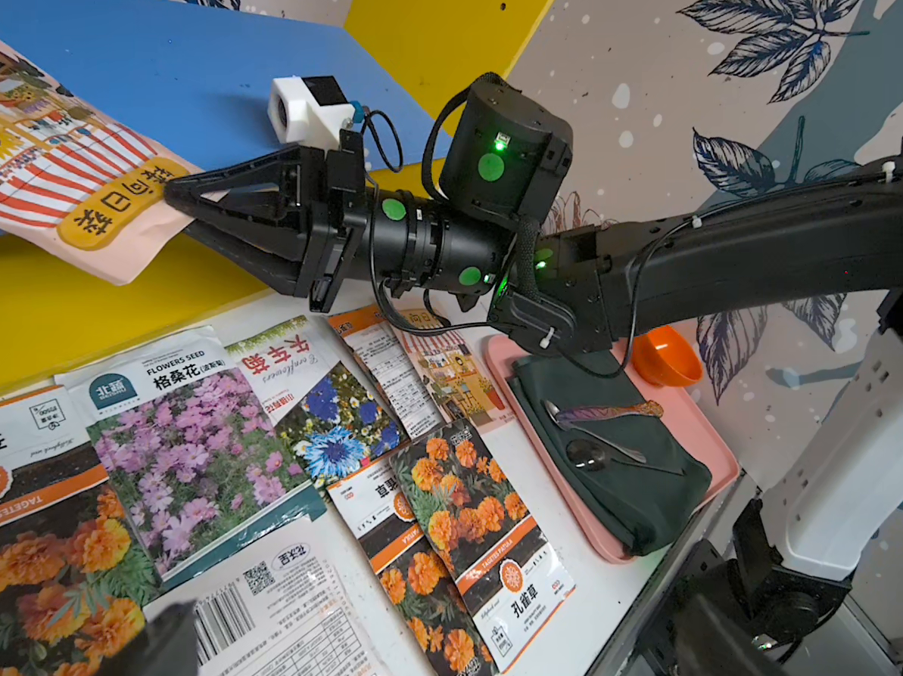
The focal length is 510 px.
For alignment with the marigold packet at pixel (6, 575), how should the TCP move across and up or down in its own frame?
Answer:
9.0in to the left and 5.5in down
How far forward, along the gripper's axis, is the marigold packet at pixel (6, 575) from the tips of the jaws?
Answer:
4.9in
